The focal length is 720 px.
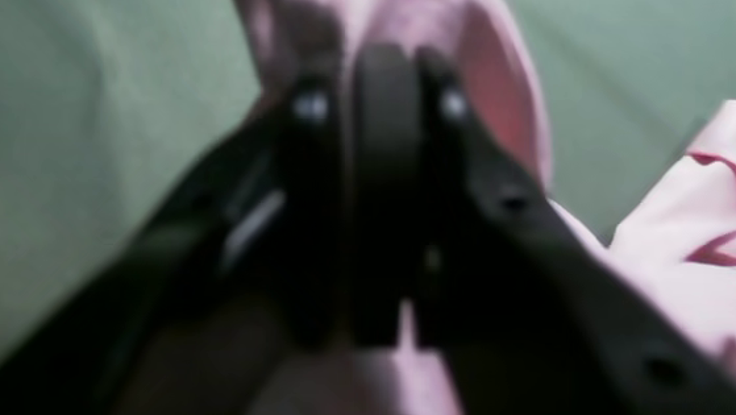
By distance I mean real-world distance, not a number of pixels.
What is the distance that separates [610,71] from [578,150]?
0.065 meters

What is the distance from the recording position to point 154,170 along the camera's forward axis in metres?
0.291

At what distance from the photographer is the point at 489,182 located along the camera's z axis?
0.091 meters

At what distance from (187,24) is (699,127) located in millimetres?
283

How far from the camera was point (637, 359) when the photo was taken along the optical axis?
0.065 metres

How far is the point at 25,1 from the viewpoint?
30.5 cm

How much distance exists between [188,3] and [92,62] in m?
0.056

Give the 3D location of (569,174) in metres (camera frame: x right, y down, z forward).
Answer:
(0.099, -0.017, 0.355)

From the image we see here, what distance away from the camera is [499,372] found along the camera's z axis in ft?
0.280

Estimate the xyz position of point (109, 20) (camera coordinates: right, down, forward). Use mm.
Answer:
(-116, -85, 315)

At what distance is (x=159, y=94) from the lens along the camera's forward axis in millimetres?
306

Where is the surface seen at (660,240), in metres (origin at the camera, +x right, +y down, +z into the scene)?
(0.138, 0.015, 0.342)

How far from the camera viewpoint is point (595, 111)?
1.247ft

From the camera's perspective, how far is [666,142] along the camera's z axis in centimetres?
38.6

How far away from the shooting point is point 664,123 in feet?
1.287
